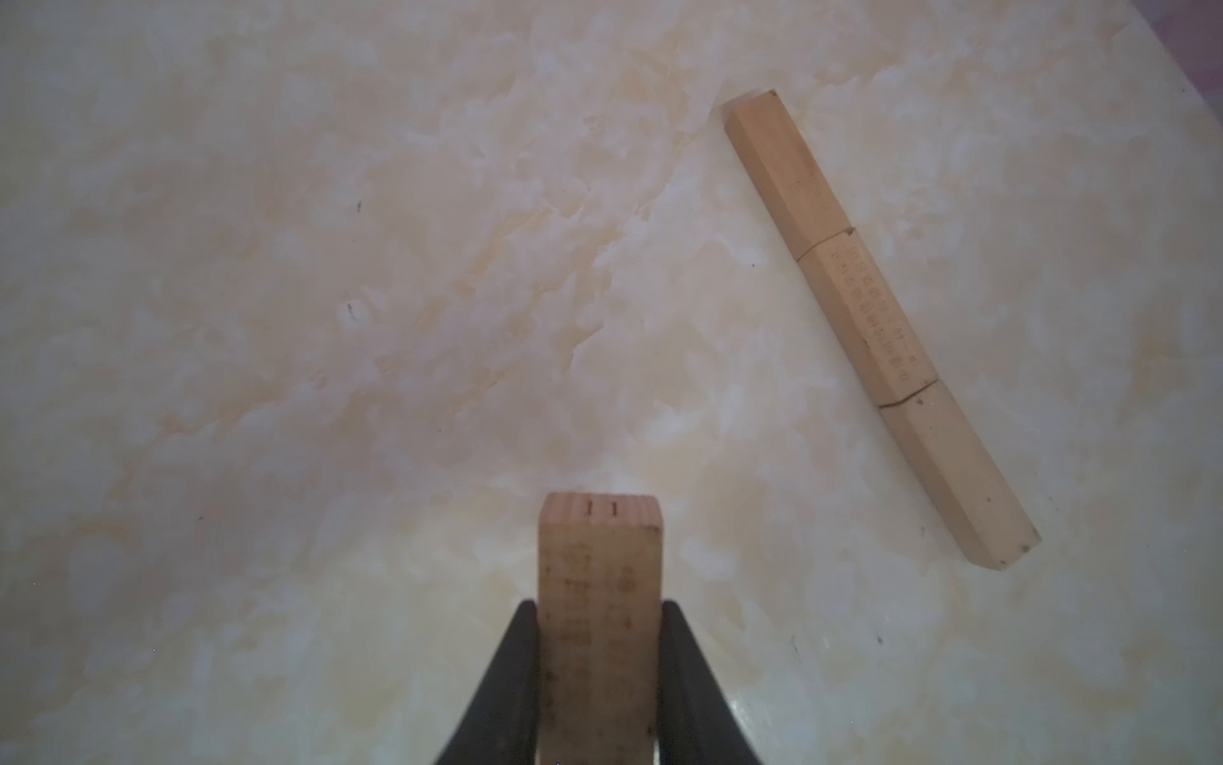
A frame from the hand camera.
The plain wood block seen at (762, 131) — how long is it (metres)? 0.075 metres
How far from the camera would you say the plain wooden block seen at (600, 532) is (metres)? 0.083 metres
